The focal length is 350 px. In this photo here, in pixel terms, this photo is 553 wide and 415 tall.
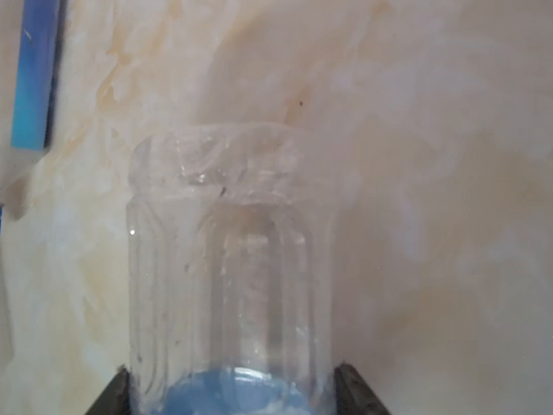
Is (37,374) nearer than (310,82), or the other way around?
(310,82)

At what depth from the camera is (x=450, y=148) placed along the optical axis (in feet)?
0.364

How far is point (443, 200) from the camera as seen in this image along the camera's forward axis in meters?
0.112

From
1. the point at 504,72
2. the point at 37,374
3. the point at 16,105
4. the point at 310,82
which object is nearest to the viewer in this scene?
the point at 504,72

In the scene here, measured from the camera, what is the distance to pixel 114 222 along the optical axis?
0.163 metres

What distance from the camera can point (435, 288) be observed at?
0.369 ft

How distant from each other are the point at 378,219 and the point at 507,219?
1.33 inches

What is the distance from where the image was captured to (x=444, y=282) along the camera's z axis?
112 millimetres

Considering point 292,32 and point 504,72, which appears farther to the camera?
point 292,32

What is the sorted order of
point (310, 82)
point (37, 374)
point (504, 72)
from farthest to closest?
point (37, 374) > point (310, 82) > point (504, 72)

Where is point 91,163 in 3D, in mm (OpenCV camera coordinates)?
(-97, -22, 169)

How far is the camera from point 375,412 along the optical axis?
0.079 m

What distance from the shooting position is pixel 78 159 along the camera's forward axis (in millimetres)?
174

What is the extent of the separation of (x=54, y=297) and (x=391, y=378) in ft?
0.559

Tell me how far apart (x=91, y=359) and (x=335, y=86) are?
166mm

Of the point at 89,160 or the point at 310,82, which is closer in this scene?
the point at 310,82

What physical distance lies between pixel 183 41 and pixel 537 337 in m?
0.158

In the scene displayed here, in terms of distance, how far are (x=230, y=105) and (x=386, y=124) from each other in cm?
6.1

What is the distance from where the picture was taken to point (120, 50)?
16.3cm

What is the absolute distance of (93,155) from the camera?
0.169 metres

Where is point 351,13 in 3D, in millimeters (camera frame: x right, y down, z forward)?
(26, -64, 122)

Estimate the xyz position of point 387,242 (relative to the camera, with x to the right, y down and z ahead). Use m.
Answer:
(0.035, 0.010, 0.117)

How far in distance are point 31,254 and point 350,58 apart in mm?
197
